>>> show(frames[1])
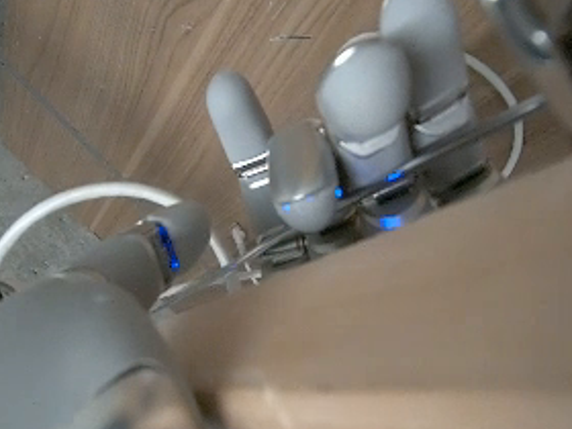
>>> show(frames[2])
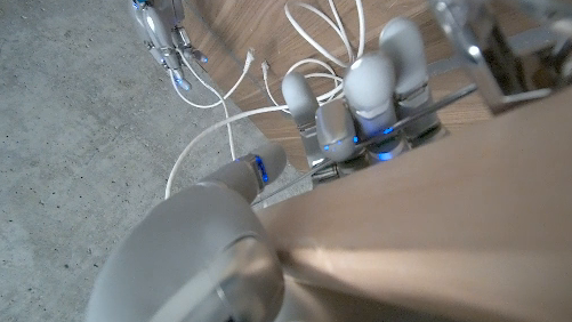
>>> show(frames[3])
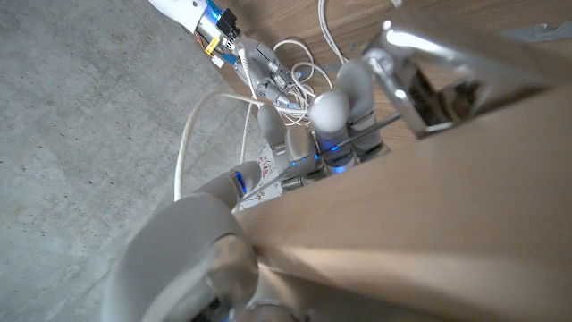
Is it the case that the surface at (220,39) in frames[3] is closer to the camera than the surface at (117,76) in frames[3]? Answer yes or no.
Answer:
yes
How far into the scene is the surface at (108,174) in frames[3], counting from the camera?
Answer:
roughly 69.9 cm
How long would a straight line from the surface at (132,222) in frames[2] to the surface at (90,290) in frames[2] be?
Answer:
roughly 17.2 cm
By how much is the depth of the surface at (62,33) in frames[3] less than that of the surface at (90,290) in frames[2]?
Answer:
15.0 cm
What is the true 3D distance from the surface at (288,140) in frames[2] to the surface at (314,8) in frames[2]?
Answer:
roughly 48.7 cm
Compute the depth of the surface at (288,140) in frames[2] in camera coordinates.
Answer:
roughly 84.0 cm
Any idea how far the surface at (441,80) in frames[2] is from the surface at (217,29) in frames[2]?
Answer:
roughly 49.9 cm
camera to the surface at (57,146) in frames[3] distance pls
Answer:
roughly 61.1 cm
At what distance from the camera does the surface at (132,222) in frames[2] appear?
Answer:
roughly 76.3 cm
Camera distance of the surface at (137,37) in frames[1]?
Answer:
roughly 44.6 cm
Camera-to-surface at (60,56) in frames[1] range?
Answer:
roughly 52.9 cm
